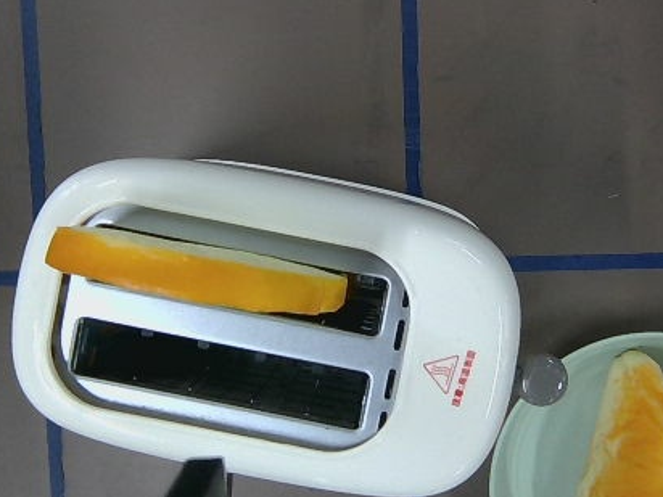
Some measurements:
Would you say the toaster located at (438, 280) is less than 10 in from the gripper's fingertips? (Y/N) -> Y
